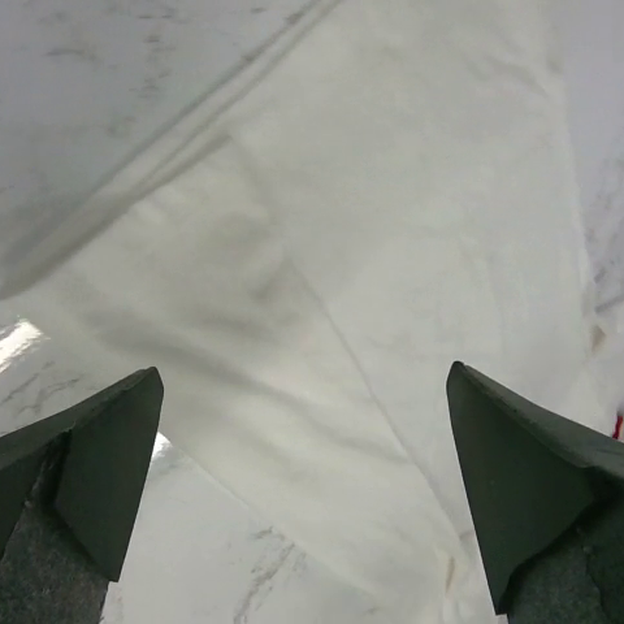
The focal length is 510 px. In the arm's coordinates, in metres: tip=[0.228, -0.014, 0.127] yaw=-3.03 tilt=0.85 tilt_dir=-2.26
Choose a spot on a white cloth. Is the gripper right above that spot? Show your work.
White cloth: pixel (354, 224)
Spot straight below the gripper: (151, 295)
Offset right in the image ≈ 0.122 m
Offset up in the image ≈ 0.021 m
Image right, in the arm's axes = (cos(yaw), sin(yaw)) = (cos(-3.03), sin(-3.03)) = (-0.994, -0.111)
Image up, in the arm's axes = (-sin(yaw), cos(yaw)) = (0.111, -0.994)
Move = offset right × image right + offset up × image up = 0.122 × (-0.994, -0.111) + 0.021 × (0.111, -0.994) = (-0.119, -0.034) m
Target = tip + move = (0.228, -0.014) + (-0.119, -0.034) = (0.109, -0.048) m
Distance to move = √((-0.119)² + (-0.034)²) = 0.124 m
Lined up (within 0.02 m)? 0.124 ≥ 0.02, so no
